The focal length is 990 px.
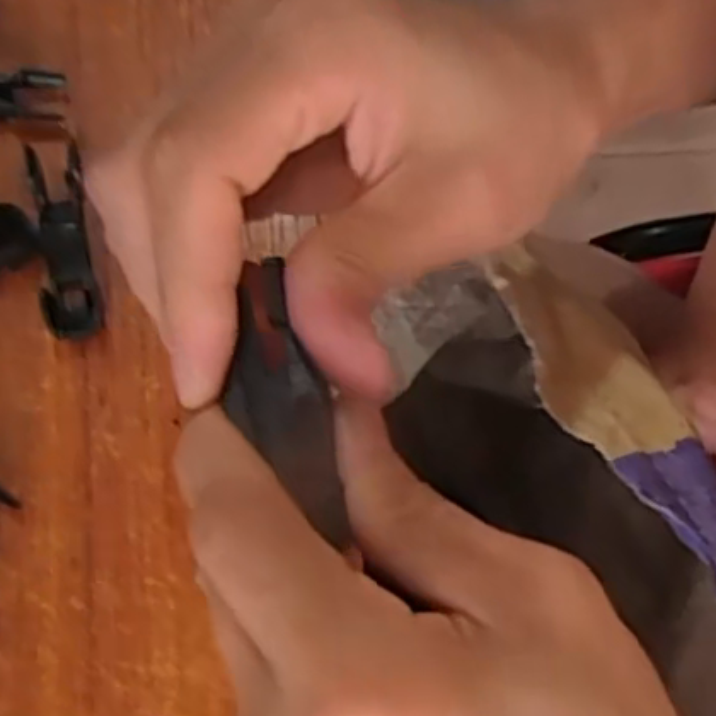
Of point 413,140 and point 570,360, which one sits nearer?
point 413,140

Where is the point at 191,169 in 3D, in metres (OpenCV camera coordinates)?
(-0.028, -0.032, 0.170)

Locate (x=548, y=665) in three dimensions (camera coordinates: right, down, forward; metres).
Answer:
(0.029, 0.047, 0.150)

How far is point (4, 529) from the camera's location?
9.79 inches

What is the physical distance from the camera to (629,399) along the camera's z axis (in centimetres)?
32.1

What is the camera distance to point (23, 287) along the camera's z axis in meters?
0.27

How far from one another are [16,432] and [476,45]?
0.15 meters

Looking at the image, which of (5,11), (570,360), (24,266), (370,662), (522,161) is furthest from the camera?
(570,360)

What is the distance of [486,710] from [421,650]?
13 mm

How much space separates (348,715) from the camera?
134 millimetres

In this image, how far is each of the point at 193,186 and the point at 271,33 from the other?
0.100ft

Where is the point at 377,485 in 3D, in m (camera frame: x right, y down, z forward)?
(0.004, 0.023, 0.177)

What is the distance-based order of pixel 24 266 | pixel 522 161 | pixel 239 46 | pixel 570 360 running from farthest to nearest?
pixel 570 360
pixel 24 266
pixel 522 161
pixel 239 46

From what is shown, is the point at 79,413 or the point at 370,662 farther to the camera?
the point at 79,413

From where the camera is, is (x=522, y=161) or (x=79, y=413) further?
(x=79, y=413)

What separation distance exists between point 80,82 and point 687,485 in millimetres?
217

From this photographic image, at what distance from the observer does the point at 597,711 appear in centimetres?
14.8

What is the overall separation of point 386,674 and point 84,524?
0.13 meters

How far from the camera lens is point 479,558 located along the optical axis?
0.17 meters

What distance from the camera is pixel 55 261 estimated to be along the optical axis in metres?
0.27

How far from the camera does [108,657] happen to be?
240mm

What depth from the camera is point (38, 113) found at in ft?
0.93
